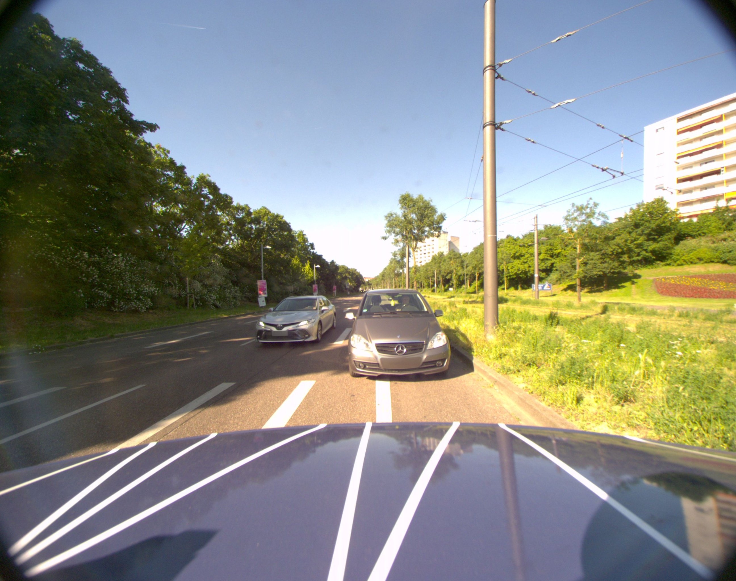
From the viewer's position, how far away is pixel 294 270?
39.7 m

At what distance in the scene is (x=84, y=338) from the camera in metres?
9.92

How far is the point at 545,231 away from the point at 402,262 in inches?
1574

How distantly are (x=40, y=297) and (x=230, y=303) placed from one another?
36.7ft

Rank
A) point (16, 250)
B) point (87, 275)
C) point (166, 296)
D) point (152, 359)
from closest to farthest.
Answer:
point (152, 359) < point (16, 250) < point (87, 275) < point (166, 296)

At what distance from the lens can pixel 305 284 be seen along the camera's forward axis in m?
51.3

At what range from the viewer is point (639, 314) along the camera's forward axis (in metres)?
12.9

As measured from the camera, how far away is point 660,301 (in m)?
26.1

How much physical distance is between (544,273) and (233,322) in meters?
50.0

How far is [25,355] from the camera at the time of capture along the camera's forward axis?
762 centimetres

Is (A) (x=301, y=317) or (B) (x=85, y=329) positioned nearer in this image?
(A) (x=301, y=317)

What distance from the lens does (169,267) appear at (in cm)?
1970

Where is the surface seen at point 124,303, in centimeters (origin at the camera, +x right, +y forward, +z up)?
(-1355, 1429, -55)

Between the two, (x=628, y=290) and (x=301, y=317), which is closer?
(x=301, y=317)

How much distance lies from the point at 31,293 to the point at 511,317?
20.6 m

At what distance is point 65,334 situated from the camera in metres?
10.5

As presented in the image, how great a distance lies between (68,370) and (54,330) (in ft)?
23.6

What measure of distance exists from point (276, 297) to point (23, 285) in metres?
21.5

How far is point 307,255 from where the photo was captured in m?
60.8

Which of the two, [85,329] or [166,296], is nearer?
[85,329]

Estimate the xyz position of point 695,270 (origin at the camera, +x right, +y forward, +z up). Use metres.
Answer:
(40.63, 32.22, 2.84)

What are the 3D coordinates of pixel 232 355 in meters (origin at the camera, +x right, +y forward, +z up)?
(-3.82, 7.23, -1.73)

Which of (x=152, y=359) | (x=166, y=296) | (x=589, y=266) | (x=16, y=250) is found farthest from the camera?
(x=589, y=266)
